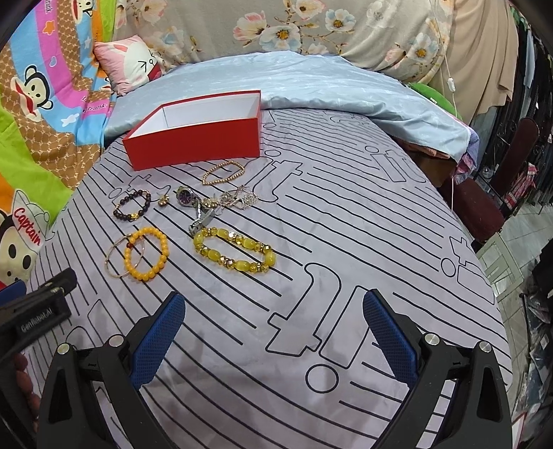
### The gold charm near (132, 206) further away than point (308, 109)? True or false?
false

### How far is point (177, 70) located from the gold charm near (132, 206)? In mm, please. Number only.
1002

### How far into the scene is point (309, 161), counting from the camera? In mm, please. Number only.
322

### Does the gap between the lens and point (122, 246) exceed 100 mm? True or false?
true

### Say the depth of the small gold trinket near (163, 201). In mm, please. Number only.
266

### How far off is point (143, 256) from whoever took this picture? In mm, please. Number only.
215

